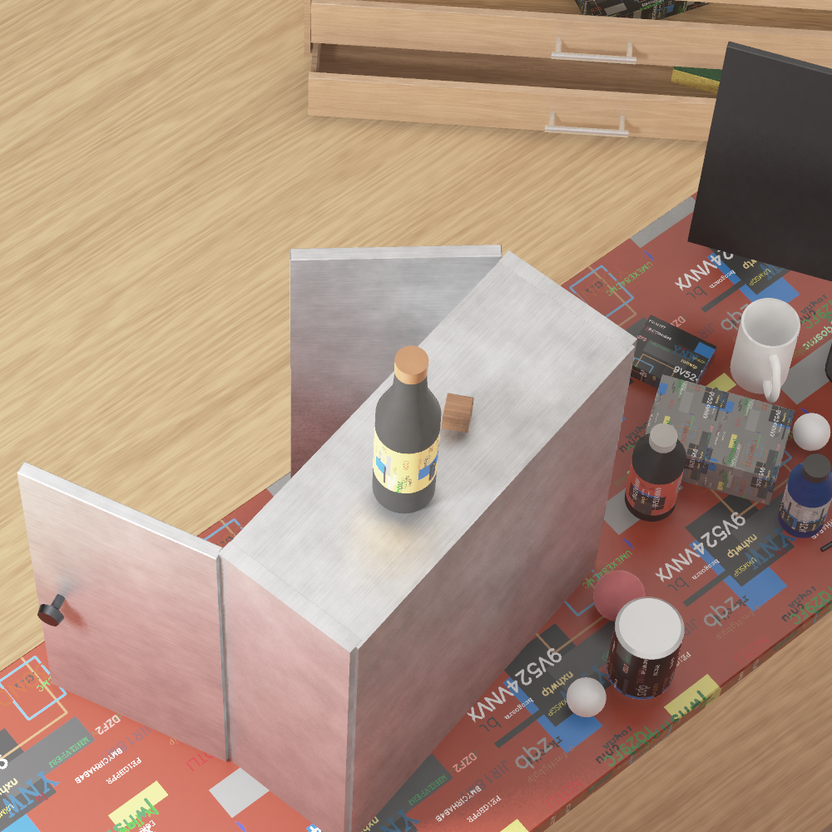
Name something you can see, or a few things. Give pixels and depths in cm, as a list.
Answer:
- ball (586, 697): 325.8 cm

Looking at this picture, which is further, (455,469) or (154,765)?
(154,765)

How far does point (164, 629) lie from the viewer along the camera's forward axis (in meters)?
3.03

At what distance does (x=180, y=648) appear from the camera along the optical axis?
3050 mm

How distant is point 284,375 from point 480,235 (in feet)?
1.24

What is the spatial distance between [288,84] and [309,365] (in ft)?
5.04

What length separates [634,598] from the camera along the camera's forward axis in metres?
3.31

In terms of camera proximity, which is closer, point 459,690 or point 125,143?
point 459,690

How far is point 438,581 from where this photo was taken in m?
2.89

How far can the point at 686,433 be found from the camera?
3401 millimetres

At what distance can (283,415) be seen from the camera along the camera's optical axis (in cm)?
435.7

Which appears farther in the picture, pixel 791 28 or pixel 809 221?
pixel 791 28

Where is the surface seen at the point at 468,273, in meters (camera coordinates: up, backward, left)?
(0.143, -3.043, -0.052)

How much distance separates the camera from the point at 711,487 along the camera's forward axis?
3.43 meters

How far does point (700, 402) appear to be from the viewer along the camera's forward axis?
3422mm

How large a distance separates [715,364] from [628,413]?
4.84 inches

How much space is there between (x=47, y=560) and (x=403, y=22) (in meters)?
1.67

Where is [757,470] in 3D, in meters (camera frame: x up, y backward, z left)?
(-0.061, -3.381, -0.379)
